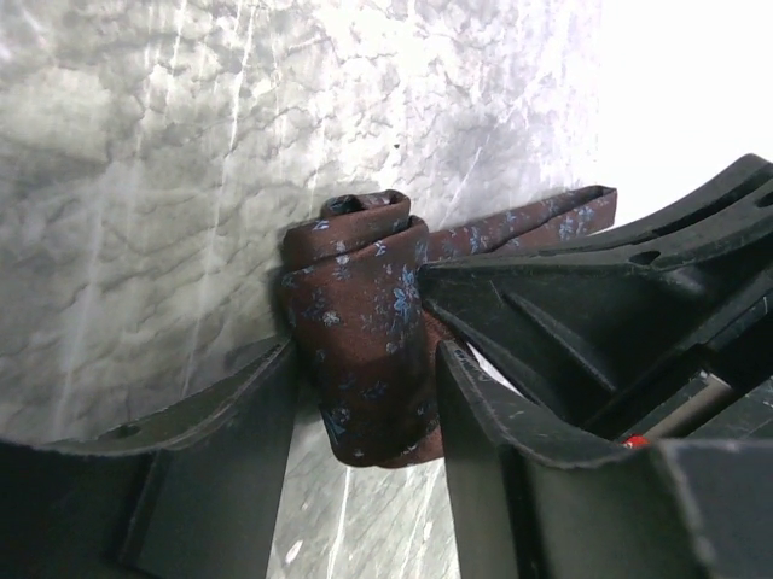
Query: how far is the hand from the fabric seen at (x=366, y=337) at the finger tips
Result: 0.009 meters
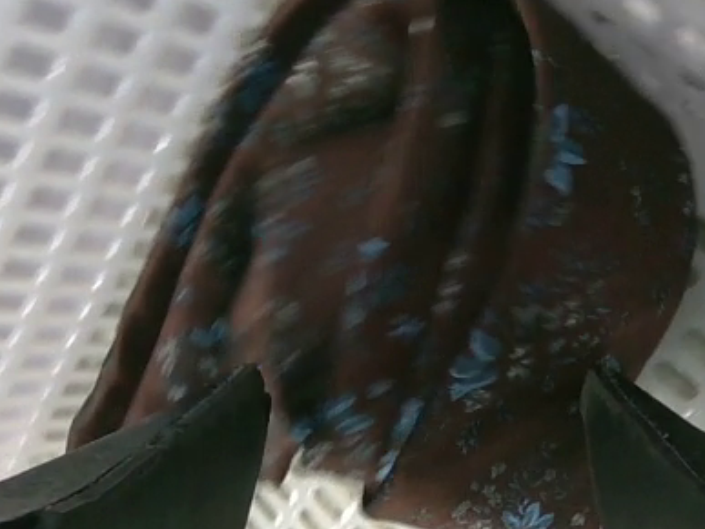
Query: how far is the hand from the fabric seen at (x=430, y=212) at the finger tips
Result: 0.038 meters
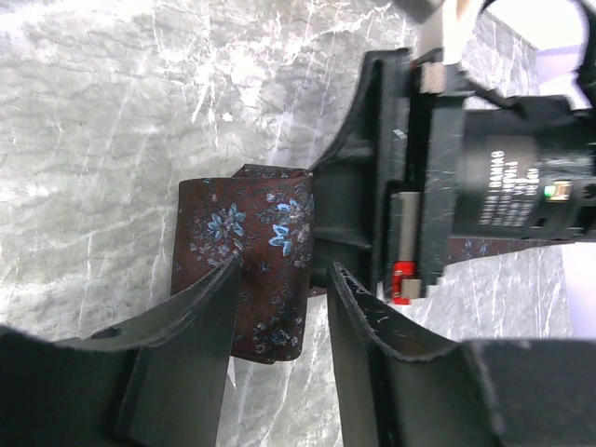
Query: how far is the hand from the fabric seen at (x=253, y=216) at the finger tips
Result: 0.025 meters
